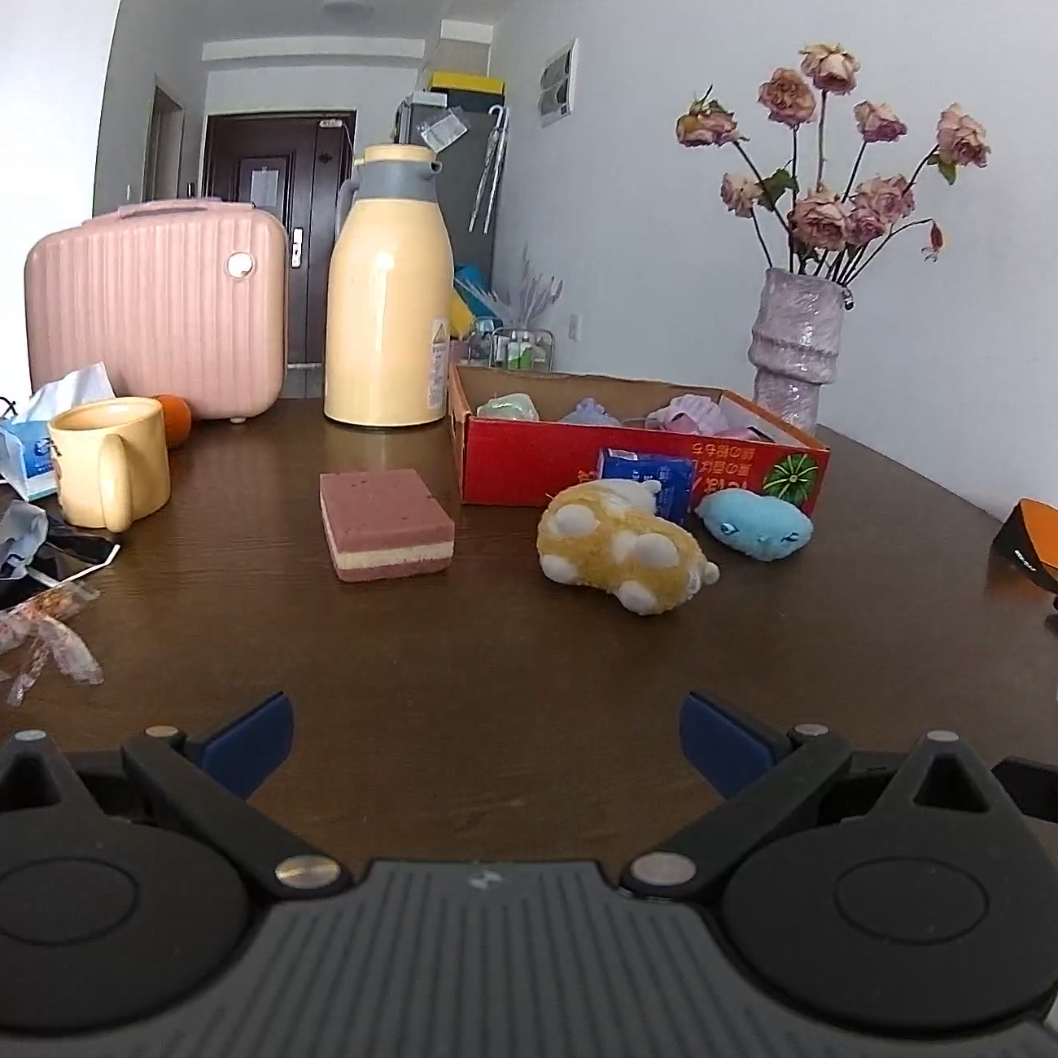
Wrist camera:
Seen from the camera, which direction should I sweep my arm to get from the pink-and-cream sponge block at pixel x=384, y=525 over to the blue plush at pixel x=756, y=525: left or right? -> right
If a flashlight at the yellow mug were aimed straight at the blue plush at pixel x=756, y=525, which way across the photo would its beam point, left or right? -> right
Would denying that the yellow mug is to the right of the pink-and-cream sponge block at pixel x=384, y=525 be a mistake? -> no
